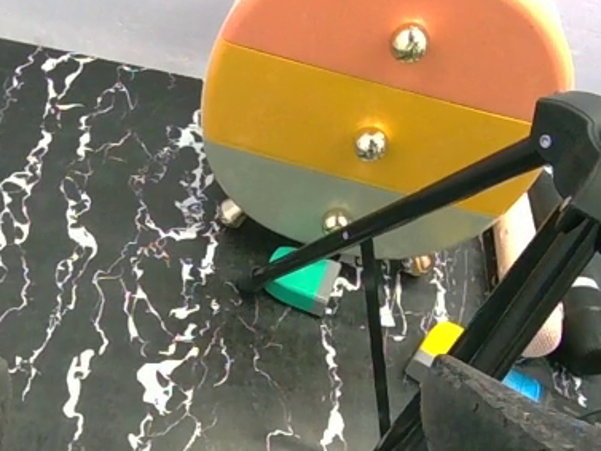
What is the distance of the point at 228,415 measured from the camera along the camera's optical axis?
1.493 ft

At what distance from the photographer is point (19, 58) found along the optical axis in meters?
0.658

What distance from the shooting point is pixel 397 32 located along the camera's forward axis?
0.414 m

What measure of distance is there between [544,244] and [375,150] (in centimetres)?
20.3

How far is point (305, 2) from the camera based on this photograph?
16.29 inches

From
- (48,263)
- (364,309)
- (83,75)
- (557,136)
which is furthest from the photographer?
(83,75)

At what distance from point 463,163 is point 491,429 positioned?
0.375 metres

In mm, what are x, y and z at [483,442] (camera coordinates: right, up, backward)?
(31, -37, -117)

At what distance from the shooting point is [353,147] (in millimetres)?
474

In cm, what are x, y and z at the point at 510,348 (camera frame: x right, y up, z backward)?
(7.4, -4.4, -25.2)

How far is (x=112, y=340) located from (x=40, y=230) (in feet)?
0.380

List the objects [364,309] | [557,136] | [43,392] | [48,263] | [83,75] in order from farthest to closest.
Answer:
[83,75]
[364,309]
[48,263]
[43,392]
[557,136]

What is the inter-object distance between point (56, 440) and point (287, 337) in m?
0.182

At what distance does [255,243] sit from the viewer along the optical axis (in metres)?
0.565

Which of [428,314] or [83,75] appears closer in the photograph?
[428,314]

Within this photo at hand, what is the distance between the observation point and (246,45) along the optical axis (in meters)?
0.436

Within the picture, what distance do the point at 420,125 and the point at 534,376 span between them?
8.77 inches

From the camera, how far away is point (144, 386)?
0.455 m

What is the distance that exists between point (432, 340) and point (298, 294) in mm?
104

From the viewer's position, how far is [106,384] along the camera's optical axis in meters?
0.448

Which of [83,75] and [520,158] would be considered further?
[83,75]

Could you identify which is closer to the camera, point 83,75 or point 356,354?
point 356,354

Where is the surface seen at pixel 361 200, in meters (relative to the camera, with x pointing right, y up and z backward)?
(0.042, 0.017, -0.505)
